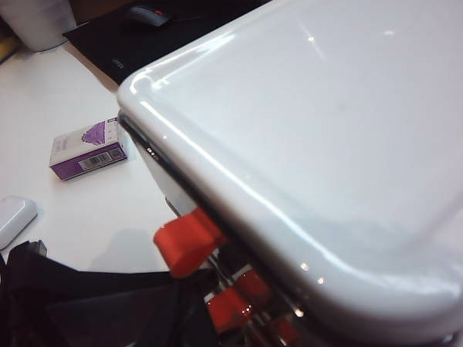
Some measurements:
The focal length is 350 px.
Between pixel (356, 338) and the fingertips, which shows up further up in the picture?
the fingertips

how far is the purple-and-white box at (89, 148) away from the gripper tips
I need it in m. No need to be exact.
0.30 m

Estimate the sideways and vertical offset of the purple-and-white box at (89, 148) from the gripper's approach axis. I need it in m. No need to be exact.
left 0.13 m, down 0.10 m

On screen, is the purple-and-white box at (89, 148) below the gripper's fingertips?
no

